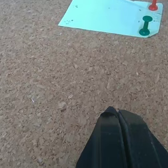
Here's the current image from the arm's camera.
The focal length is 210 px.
From the viewpoint of this shot, is the red pushpin located at (x=154, y=1) under 0.26 metres away?
Yes.
Checking: how far is the point at (x=131, y=145) from my camera right now?
0.068 metres.
Where along the depth axis is the green pushpin located at (x=145, y=25), counting from the camera?
0.157 metres.
Can you tell if the point at (x=167, y=50) is more than 0.22 metres away from the camera?
No.
